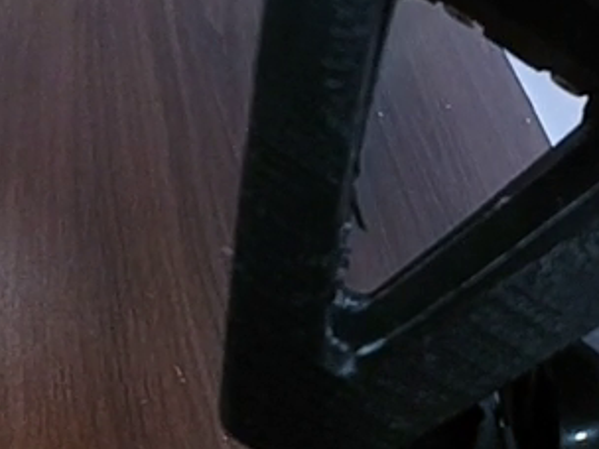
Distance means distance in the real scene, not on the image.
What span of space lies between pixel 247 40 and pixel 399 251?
0.167m

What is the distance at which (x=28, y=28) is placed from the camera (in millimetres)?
309

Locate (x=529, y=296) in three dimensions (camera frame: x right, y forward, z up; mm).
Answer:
(21, 59, -7)

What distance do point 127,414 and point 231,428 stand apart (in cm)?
18.8

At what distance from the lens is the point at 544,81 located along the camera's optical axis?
2.365 feet

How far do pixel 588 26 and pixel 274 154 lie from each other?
37 mm

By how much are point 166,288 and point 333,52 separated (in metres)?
0.243

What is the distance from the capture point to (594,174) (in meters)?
0.062

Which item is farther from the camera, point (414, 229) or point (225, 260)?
point (414, 229)

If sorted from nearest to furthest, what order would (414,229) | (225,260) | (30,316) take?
(30,316), (225,260), (414,229)

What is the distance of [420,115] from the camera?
0.521 m

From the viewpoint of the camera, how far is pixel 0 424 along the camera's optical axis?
0.694ft

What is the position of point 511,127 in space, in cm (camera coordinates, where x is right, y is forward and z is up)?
(20.9, 63.2, 9.6)

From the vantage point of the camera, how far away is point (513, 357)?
6.2cm

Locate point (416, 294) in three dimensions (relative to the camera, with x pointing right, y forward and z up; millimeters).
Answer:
(12, 67, -7)

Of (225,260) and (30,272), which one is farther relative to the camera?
(225,260)

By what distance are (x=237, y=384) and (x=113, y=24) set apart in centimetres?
32.2

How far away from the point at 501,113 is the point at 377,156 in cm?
24.6

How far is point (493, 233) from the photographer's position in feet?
0.217

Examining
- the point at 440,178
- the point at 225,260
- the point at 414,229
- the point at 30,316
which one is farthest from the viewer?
the point at 440,178

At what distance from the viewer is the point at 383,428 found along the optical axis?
0.068 m

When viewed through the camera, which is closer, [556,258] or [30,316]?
[556,258]

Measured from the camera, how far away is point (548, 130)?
0.705 meters
